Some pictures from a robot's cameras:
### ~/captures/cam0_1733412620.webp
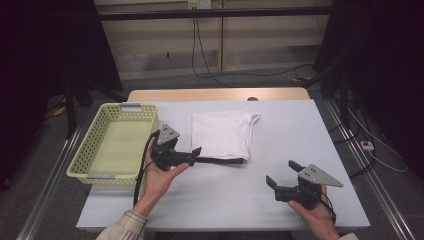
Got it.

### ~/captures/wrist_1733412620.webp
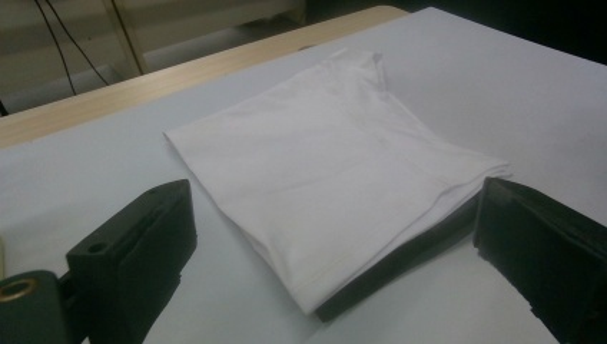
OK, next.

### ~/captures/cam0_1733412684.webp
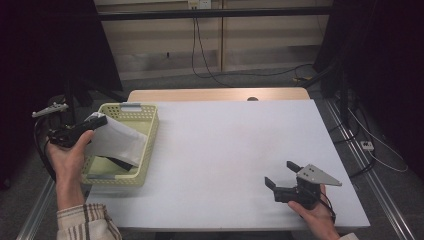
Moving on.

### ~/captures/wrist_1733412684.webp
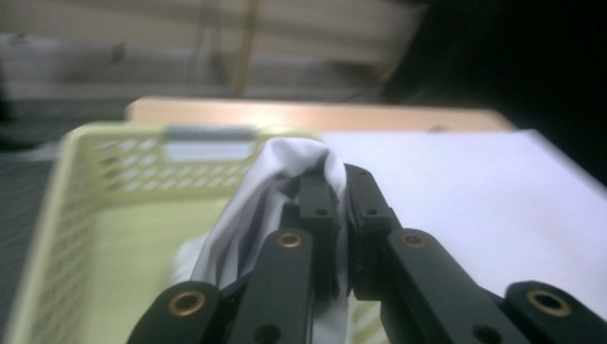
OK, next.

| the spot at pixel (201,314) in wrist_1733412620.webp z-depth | 18.3cm |
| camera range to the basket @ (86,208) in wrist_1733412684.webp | 24.0cm |
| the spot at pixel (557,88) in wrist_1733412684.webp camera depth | 112.9cm |
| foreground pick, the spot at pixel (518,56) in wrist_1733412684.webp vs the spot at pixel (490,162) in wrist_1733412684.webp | the spot at pixel (490,162) in wrist_1733412684.webp |
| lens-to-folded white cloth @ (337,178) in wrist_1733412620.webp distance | 25.8cm |
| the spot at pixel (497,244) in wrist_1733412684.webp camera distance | 40.2cm |
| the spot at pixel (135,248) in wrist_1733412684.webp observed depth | 26.4cm |
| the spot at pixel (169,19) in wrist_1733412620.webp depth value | 129.2cm |
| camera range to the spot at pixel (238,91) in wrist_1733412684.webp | 163.1cm |
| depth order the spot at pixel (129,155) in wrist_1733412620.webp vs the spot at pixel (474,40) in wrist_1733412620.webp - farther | the spot at pixel (474,40) in wrist_1733412620.webp |
